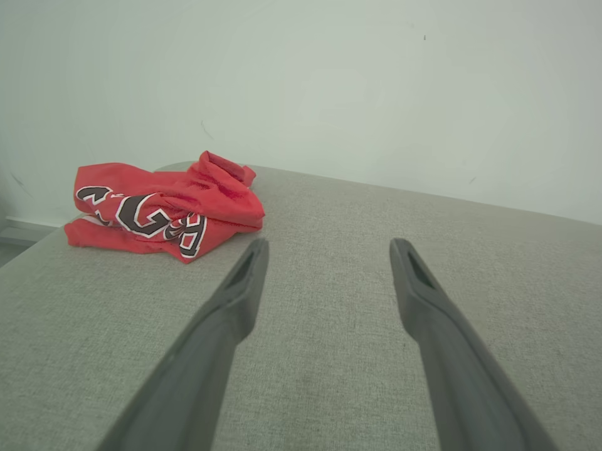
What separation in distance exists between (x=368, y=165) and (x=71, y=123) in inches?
23.81

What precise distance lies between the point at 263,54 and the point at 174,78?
0.174 meters

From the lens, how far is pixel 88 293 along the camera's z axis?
0.810ft

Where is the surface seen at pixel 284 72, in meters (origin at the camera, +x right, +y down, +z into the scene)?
(-0.030, -0.275, 0.543)

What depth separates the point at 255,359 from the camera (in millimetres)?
209

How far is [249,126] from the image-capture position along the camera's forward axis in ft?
1.955

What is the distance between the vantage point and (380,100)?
0.545 meters

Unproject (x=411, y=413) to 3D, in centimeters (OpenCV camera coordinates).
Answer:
(6.9, 11.8, 18.8)

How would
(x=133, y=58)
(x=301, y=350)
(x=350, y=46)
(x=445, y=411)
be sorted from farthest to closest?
(x=133, y=58) → (x=350, y=46) → (x=301, y=350) → (x=445, y=411)

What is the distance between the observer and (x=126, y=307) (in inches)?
9.31

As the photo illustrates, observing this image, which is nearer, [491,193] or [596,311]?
[596,311]

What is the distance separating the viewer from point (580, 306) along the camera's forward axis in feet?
0.864

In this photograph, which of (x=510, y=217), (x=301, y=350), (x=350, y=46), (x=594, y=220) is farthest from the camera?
(x=594, y=220)

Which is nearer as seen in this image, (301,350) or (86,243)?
(301,350)

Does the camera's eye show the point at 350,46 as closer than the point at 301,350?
No

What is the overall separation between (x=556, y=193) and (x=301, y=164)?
0.541 metres

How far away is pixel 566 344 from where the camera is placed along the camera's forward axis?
0.230m

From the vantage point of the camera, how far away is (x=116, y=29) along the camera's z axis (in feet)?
1.767

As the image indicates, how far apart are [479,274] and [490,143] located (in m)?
0.396

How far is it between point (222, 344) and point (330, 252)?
23.1 centimetres

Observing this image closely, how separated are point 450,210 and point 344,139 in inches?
10.17

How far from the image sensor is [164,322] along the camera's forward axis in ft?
0.747

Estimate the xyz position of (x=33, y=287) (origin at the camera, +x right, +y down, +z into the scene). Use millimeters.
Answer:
(-216, 50, 256)
